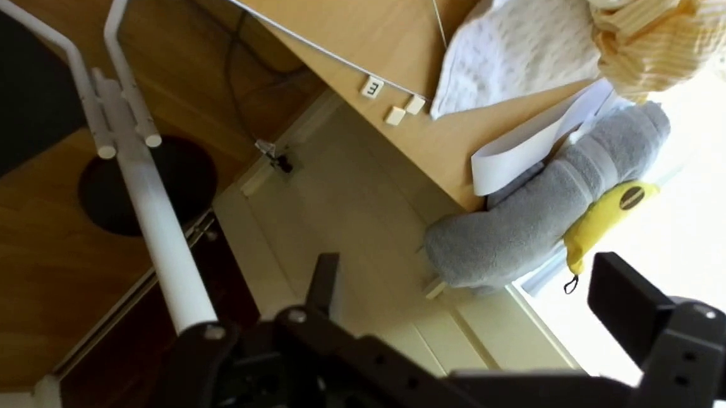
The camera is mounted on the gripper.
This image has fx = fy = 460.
1. Tell me the distance from the viewpoint to the spot at pixel column 402, row 187. (Unit: mm) A rough figure will do.
1153
2. depth from camera for the spot at pixel column 132, row 67
(Unit: mm) A rough figure will do.
1036
3. Guess how far the spot at pixel column 145, row 209 is from the lens. (Unit: mm) A rough figure will do.
537
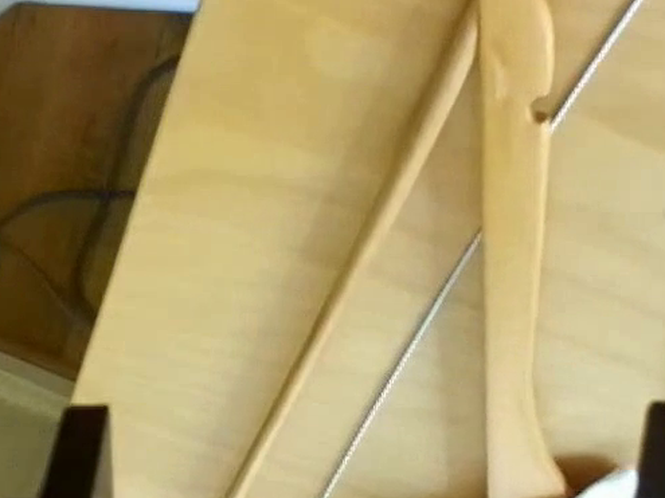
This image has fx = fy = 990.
4. Tell me the distance from the viewpoint to the spot at pixel column 457, row 271. (Unit: mm) A rough figure will do.
363
5. depth from camera for the spot at pixel column 410, row 94
(Unit: mm) A rough figure will do.
334
6. Guess how far the spot at pixel column 539, row 270 is from the lens. (Unit: mm) A rough figure will do.
361
